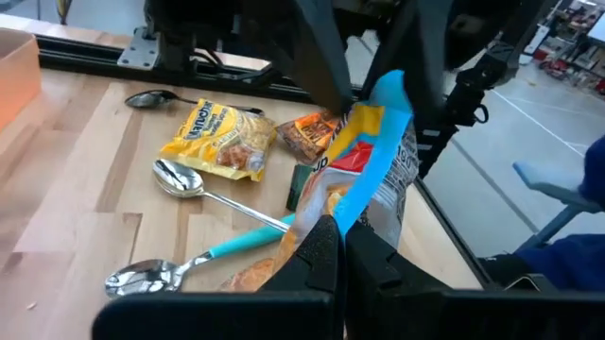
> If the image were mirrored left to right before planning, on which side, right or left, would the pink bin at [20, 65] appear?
right
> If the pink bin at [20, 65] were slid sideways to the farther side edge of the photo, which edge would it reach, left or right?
right
